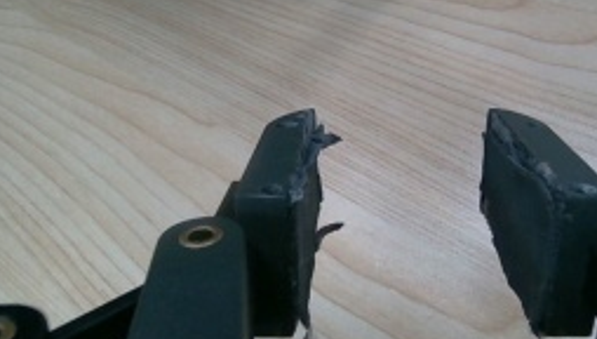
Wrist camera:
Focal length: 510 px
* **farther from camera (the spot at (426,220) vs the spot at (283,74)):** The spot at (283,74)
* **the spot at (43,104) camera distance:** 25 centimetres
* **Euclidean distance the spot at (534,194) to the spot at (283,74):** 14 centimetres
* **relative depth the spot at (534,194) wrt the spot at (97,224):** -14 centimetres
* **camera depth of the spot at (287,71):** 20 centimetres
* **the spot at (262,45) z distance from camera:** 21 centimetres
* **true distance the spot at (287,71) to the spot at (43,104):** 12 centimetres
